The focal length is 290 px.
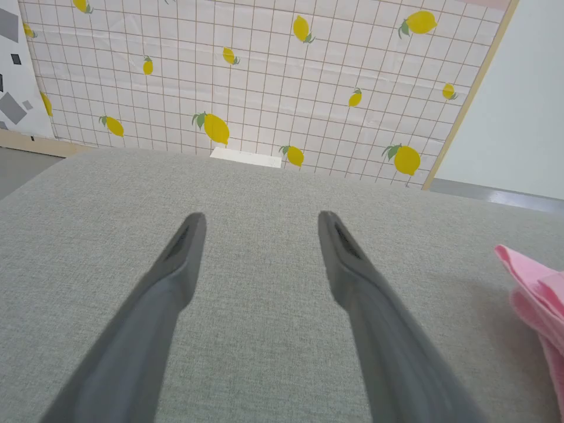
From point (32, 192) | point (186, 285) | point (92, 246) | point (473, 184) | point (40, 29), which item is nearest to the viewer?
point (186, 285)

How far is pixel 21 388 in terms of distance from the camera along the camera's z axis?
14.4 cm

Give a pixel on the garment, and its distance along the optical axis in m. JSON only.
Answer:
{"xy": [562, 305], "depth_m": 0.194}

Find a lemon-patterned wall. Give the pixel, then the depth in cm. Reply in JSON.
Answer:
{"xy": [258, 71], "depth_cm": 77.8}

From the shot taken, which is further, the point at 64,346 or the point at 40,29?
the point at 40,29

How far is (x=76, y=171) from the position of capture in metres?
0.335

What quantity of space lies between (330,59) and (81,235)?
73.8cm

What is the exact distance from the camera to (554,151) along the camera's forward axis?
1.020 m

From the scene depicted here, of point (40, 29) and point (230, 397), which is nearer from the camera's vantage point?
point (230, 397)

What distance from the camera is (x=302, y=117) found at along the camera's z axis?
0.852 m

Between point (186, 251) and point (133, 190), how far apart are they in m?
0.266

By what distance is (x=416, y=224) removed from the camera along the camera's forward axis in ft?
1.095

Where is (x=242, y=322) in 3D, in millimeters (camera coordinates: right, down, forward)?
(-27, 77, 200)

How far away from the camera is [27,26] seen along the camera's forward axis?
0.708 m

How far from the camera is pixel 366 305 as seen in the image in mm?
79

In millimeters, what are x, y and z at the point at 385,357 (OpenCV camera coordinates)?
(23, 33, 67)

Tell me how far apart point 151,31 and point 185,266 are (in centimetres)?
87.7

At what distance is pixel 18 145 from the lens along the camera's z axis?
0.945 metres

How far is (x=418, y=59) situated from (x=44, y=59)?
3.513 ft
